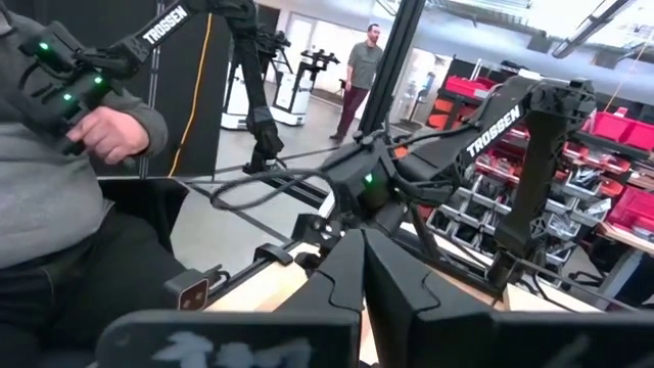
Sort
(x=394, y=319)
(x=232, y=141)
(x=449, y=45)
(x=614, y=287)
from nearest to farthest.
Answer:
(x=394, y=319)
(x=614, y=287)
(x=232, y=141)
(x=449, y=45)

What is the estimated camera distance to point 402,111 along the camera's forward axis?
4.82 meters

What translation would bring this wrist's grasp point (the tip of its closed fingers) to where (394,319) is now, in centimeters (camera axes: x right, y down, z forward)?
(0.3, 1.0, -4.0)

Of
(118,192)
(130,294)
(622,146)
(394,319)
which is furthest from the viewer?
(622,146)

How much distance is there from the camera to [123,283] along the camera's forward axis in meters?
0.63

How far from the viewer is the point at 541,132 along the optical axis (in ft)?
1.65

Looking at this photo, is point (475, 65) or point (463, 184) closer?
point (463, 184)

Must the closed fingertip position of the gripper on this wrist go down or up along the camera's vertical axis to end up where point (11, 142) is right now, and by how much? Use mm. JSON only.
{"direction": "up", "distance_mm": 78}

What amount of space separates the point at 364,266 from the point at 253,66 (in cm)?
69.3

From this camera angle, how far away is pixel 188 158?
2326 millimetres

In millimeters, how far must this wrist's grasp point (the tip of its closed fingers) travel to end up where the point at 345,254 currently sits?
27

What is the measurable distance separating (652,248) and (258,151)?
1.96m

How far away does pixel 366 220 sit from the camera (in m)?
0.40

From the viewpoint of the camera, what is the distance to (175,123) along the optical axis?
2155mm

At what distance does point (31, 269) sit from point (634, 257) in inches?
103.54

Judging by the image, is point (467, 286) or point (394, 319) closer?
point (394, 319)

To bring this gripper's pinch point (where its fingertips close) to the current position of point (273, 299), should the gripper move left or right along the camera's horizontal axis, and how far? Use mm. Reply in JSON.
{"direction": "left", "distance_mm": 86}

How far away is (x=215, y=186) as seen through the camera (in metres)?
2.42

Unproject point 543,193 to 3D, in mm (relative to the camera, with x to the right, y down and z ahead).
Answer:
(359, 15, 546)

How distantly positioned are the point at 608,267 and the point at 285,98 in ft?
11.88

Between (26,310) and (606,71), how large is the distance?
16.423 feet

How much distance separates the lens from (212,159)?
247.4 cm

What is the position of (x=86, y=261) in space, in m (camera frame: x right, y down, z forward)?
(-0.460, 0.145, 0.618)

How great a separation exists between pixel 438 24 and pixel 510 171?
3.28 m

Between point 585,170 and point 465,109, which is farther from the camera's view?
point 465,109

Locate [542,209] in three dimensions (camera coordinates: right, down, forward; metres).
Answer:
(0.371, 0.042, 0.568)

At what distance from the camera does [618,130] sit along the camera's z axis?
64.46 inches
